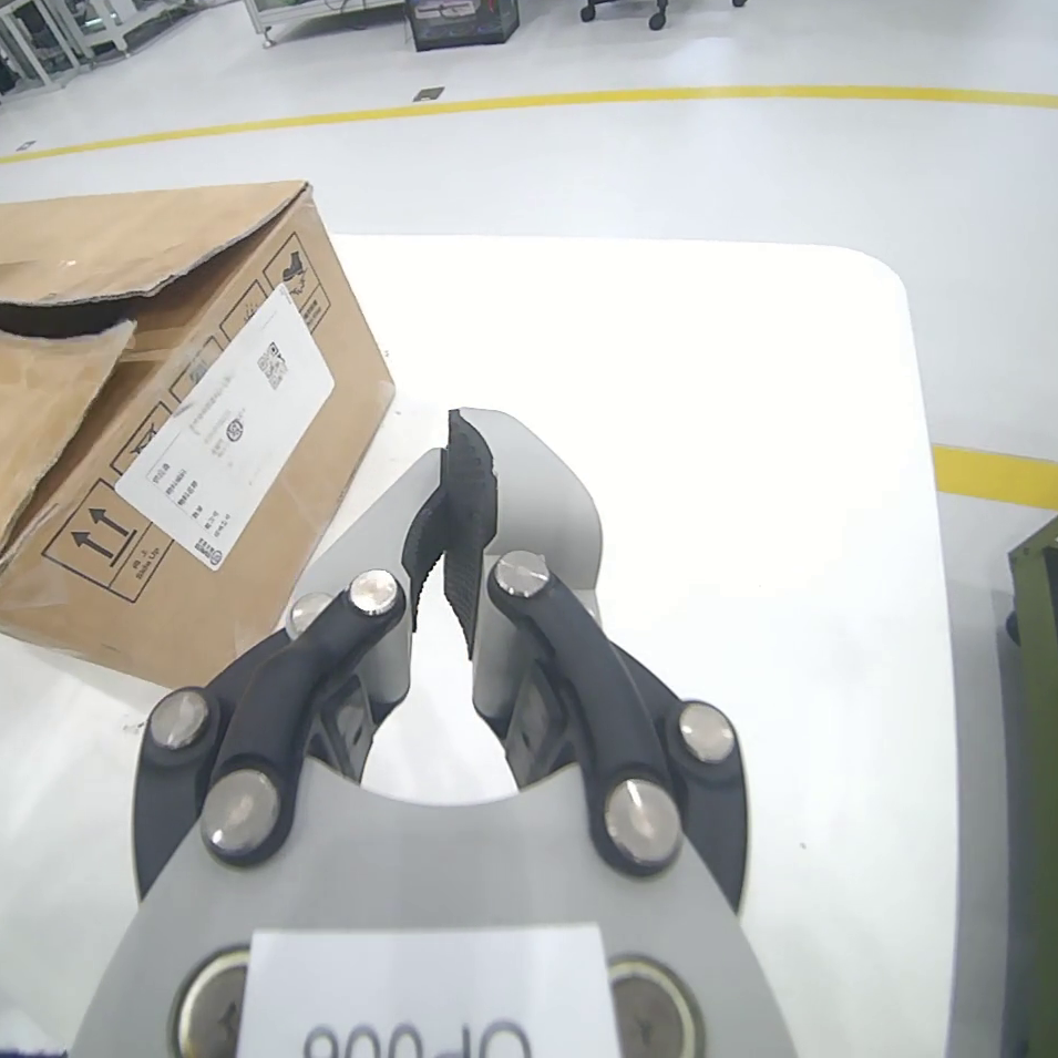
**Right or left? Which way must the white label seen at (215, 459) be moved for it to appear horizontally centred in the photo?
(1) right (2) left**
1

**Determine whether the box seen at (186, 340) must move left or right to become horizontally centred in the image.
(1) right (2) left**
1

